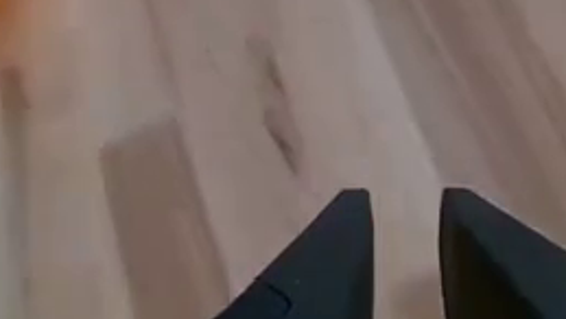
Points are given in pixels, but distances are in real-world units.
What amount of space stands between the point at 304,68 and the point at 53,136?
0.123m

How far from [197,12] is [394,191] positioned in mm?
124

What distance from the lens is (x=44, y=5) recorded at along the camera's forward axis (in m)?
0.354

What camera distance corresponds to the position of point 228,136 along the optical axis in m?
0.296

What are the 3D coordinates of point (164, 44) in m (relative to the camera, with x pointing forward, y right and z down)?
(0.320, -0.052, -0.052)

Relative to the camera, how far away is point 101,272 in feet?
0.996

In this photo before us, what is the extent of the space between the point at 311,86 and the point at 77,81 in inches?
4.56

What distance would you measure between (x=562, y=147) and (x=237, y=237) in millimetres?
127

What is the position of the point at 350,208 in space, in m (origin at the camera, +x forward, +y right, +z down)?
(0.095, 0.009, 0.006)

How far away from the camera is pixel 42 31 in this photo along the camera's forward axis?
1.148 feet

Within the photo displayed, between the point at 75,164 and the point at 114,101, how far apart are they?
0.106 ft

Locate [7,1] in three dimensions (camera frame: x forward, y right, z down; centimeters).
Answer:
(36.4, -13.8, -8.0)

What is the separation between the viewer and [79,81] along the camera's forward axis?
1.094ft

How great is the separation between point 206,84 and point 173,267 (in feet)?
0.253

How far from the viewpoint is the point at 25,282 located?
317 mm

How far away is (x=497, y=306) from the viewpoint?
0.251 feet

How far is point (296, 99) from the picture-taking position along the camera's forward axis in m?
0.288

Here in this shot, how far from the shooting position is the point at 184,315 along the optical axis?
0.284m
